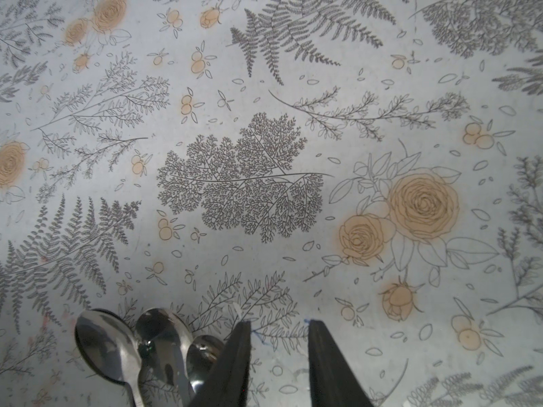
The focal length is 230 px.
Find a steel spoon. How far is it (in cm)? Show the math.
Pixel: (165, 338)
Opposite edges: (152, 368), (193, 337)
Apparent span = √((193 - 152)² + (368 - 337)²) = 51 px
Real span ≈ 3.2 cm
Distance = focal length × real span / apparent span = 230 × 3.2 / 51 = 14.4 cm
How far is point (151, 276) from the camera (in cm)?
17.0
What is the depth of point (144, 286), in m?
0.17
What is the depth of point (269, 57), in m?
0.18
